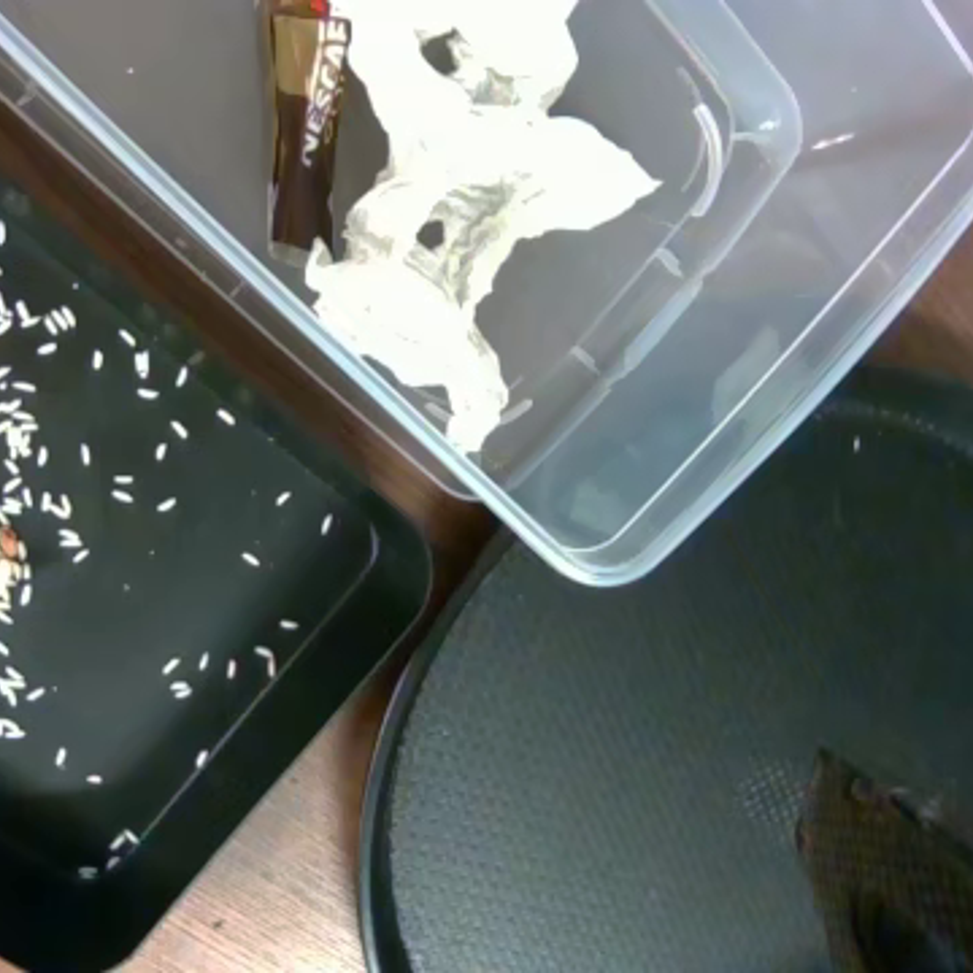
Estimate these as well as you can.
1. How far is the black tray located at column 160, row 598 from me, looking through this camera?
Roughly 30.3 centimeters from the viewpoint.
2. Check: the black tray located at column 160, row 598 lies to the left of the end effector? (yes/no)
yes
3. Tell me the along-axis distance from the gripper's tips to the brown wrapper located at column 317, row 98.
Still 20.3 centimeters.
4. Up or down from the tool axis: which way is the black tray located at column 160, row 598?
In the tool frame, pointing straight at the black tray located at column 160, row 598 requires the gripper to move down.
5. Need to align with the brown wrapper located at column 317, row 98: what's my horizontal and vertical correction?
1.9 centimeters to the left and 6.2 centimeters up should do it.
